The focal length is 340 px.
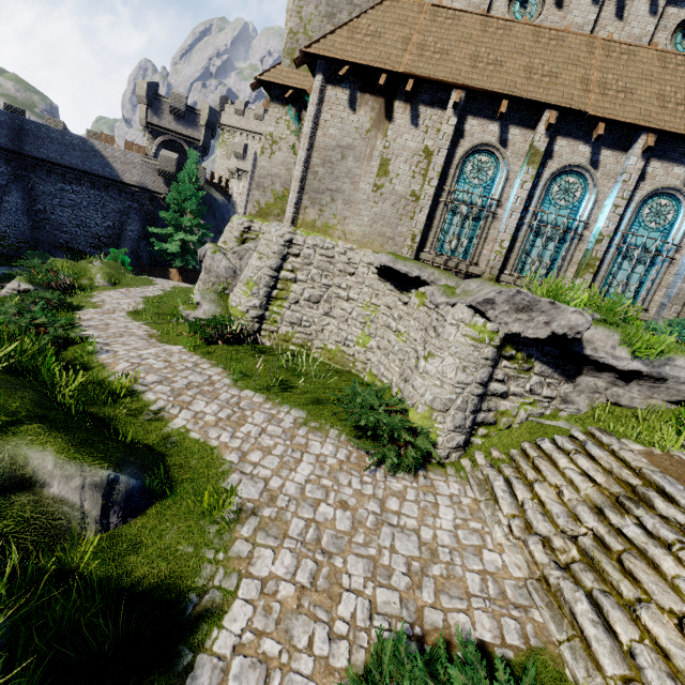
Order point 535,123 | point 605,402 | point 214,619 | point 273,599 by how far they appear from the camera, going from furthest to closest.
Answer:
point 535,123, point 605,402, point 273,599, point 214,619

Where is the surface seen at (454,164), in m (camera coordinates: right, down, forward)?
(3.92, -6.24, 12.00)

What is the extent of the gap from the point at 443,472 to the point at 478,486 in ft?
2.55

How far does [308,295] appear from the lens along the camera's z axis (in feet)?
43.0

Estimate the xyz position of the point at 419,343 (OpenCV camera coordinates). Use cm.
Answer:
(227, 2, 1018)

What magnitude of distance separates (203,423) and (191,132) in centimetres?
3640

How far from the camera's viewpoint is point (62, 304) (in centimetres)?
1376

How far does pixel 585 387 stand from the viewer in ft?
28.6

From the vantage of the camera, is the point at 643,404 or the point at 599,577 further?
the point at 643,404

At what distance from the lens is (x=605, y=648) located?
415cm

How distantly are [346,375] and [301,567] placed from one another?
737 centimetres

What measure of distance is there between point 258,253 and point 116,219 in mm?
25789

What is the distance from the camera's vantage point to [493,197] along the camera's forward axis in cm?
1209

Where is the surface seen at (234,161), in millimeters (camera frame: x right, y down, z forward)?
(-14898, -25127, 47438)

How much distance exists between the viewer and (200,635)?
12.6 ft

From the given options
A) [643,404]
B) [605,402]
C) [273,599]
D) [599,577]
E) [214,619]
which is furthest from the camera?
[605,402]

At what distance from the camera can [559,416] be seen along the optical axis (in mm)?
8633

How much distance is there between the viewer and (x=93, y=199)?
97.7 ft

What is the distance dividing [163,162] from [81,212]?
836cm

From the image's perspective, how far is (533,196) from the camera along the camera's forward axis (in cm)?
1188

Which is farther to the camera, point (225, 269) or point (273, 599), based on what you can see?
point (225, 269)

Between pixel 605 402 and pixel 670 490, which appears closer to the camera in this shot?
pixel 670 490

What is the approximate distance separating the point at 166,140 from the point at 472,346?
127ft
